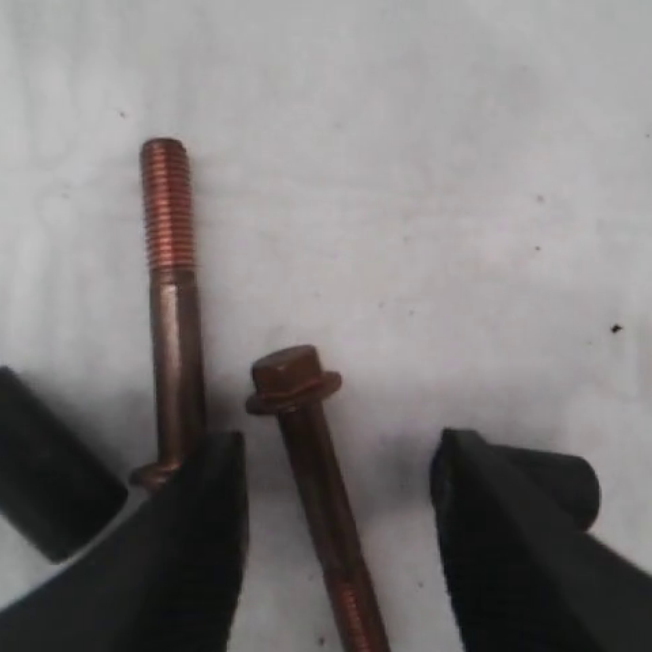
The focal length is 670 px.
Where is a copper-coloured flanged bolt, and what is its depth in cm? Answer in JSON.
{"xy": [323, 530], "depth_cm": 14.0}
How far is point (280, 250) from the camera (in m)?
0.146
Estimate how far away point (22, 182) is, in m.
0.131
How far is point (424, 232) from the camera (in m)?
0.156
